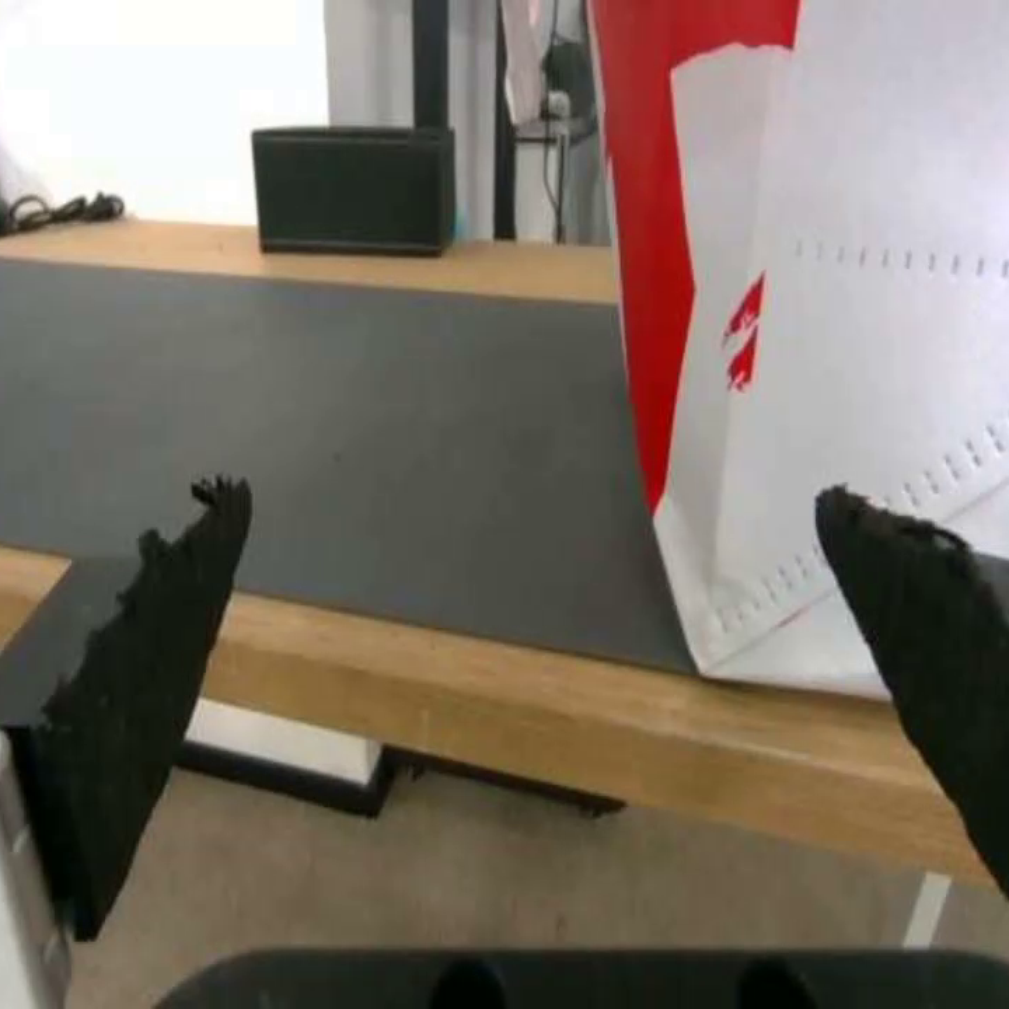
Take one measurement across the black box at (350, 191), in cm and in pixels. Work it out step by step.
Actual size ≈ 21.2 cm
Opposite edges: (255, 191), (453, 191)
Size in the image = 453 - 255 = 198 px
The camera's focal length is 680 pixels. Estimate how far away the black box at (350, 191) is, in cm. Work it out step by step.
Distance from the camera = focal length × actual size / size in the image = 680 × 21.2 / 198 = 72.8 cm
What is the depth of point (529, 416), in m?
0.378
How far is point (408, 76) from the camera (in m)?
1.054
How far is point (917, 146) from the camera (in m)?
0.158
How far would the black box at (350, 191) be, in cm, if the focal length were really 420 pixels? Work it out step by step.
Distance from the camera = focal length × actual size / size in the image = 420 × 21.2 / 198 = 45.0 cm
